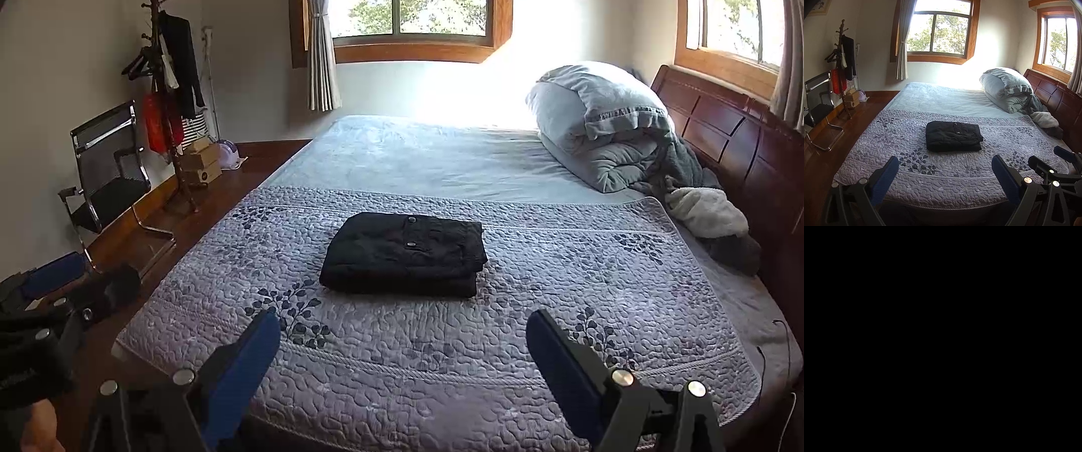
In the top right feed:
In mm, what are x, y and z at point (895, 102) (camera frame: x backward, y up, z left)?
(-1141, 110, 492)

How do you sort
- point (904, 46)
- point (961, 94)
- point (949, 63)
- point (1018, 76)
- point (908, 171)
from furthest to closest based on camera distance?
point (949, 63) → point (904, 46) → point (961, 94) → point (1018, 76) → point (908, 171)

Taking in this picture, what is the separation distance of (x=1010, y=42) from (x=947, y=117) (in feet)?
7.74

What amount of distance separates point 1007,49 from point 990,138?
7.485 ft

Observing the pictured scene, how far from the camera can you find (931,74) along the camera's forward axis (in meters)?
2.25

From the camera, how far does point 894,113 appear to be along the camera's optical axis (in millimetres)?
946

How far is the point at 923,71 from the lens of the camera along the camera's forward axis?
87.56 inches

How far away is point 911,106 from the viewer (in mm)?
1105

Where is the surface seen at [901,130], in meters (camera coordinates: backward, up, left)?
(-0.746, -0.115, 0.279)

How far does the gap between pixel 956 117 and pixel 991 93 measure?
68.5 centimetres

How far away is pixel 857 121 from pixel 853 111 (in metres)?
0.47

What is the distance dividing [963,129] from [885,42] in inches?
93.00

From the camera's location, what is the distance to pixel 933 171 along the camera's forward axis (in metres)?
0.49

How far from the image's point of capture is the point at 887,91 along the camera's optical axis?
2372 mm

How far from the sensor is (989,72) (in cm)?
159.0

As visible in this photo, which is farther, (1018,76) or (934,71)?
(934,71)

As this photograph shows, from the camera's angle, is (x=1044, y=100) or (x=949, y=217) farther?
(x=1044, y=100)

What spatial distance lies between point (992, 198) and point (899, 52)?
2.37 m

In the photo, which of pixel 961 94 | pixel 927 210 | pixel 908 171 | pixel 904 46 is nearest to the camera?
pixel 927 210

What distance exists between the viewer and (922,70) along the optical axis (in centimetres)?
221.0

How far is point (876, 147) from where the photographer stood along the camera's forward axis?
1.827 feet

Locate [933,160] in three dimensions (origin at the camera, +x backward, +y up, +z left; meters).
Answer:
(-0.551, -0.238, 0.048)

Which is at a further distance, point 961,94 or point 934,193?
point 961,94
